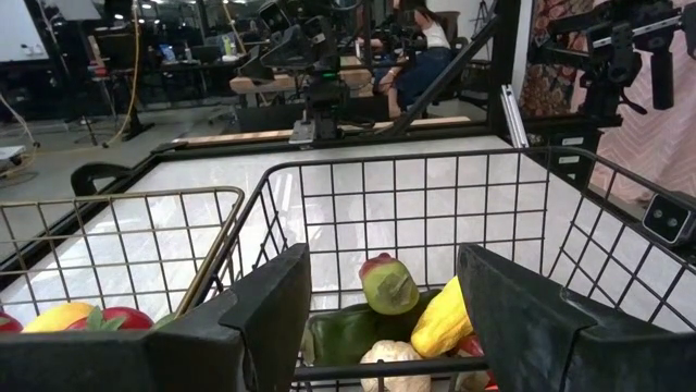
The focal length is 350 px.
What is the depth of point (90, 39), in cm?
380.1
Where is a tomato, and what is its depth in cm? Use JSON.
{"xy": [136, 320], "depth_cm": 23.9}
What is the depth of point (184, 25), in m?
3.887
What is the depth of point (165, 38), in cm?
392.9
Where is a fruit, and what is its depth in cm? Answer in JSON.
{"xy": [389, 289], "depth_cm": 23.9}
